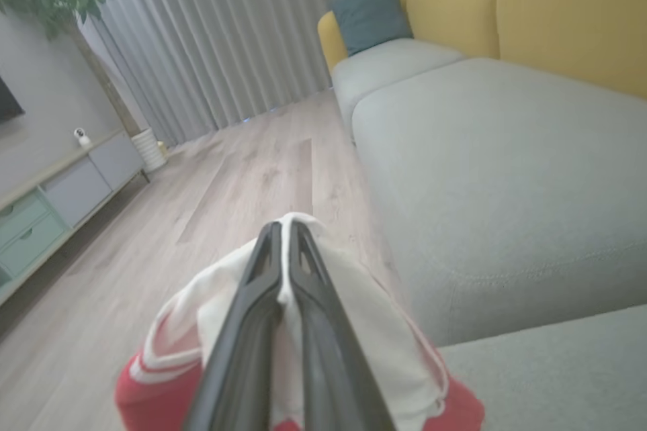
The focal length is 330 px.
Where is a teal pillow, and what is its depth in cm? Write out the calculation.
Location: (368, 10)
Opposite edges: (340, 27), (401, 7)
Size in pixels = sqrt((401 - 340)^2 + (27 - 7)^2) = 64 px
Actual size ≈ 43.0 cm
Distance = focal length * actual size / size in pixels = 330 * 43.0 / 64 = 221.7 cm
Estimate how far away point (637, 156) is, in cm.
47.7
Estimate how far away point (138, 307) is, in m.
1.306
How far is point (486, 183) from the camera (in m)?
0.565
